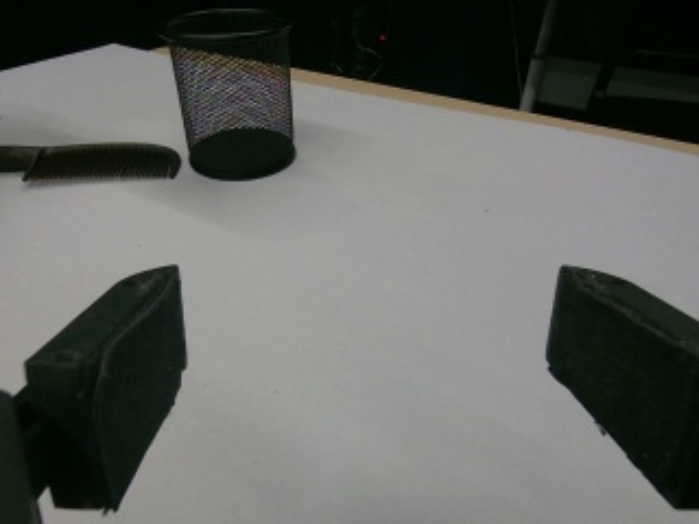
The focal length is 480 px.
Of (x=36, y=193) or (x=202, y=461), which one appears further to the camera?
(x=36, y=193)

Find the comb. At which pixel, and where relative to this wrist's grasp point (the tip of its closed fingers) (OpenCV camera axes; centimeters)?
(99,164), offset (-19.0, -7.9, 23.1)

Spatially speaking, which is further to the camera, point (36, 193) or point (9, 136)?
point (9, 136)

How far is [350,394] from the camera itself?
197 millimetres

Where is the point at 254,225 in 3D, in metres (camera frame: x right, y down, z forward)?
(-0.060, -0.023, 0.295)

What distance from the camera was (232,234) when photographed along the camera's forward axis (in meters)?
0.285

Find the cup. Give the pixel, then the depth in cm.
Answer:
(228,92), 30.1 cm

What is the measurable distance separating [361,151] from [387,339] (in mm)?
201

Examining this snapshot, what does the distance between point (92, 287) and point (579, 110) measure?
1728 millimetres

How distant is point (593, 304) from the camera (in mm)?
87

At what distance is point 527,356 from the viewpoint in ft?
0.710

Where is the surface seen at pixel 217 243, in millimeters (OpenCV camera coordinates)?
(-79, -11, 278)

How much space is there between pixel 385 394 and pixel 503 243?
0.133 metres

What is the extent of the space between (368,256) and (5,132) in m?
0.356

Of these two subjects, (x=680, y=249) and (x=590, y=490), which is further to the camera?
(x=680, y=249)

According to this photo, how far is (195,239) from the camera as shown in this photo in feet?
0.924

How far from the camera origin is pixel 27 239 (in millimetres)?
277

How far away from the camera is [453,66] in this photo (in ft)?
5.845

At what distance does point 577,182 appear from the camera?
346mm
